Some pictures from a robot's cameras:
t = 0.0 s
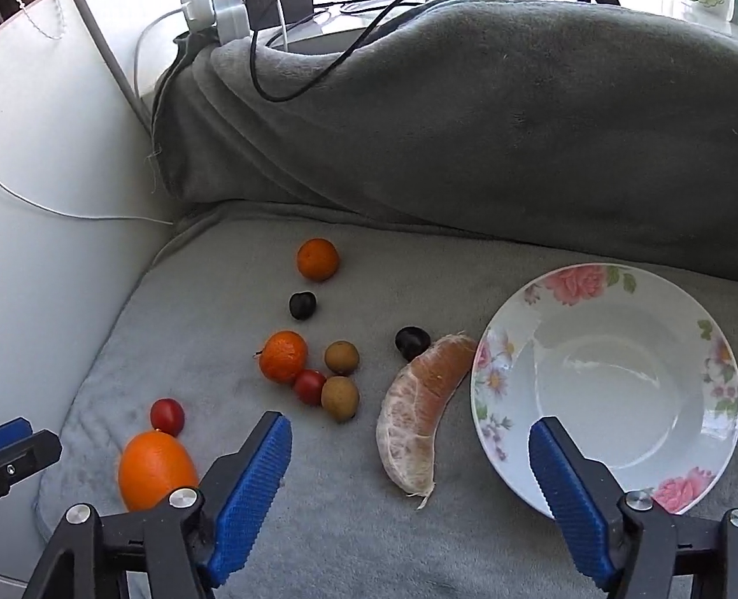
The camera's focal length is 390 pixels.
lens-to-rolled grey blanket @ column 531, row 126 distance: 220 millimeters
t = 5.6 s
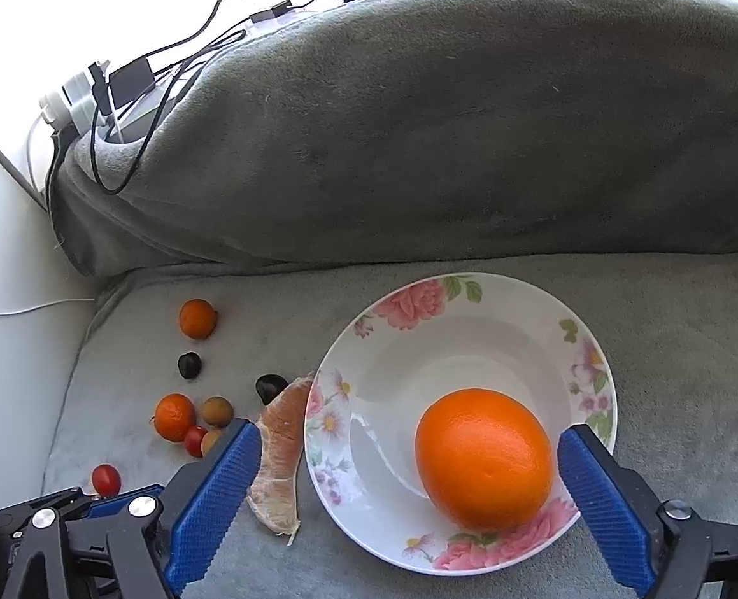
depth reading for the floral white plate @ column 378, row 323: 260 millimeters
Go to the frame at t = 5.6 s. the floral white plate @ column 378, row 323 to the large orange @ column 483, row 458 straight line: 125 millimeters
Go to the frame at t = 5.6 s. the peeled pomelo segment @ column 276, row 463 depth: 245 millimeters
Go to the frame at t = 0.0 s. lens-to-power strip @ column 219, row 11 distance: 282 millimeters
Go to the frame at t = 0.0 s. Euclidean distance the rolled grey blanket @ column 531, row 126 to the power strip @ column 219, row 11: 306 millimeters
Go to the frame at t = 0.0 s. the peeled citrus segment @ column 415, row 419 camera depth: 238 millimeters
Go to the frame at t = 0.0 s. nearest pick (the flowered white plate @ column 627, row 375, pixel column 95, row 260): the flowered white plate @ column 627, row 375
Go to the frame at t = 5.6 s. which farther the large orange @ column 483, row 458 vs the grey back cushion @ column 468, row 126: the grey back cushion
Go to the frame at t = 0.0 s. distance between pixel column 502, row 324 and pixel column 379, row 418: 99 millimeters
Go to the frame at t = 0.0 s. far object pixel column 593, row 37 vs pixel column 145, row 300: pixel column 145, row 300
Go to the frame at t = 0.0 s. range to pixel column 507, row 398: 223 millimeters
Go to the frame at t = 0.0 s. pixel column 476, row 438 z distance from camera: 232 millimeters
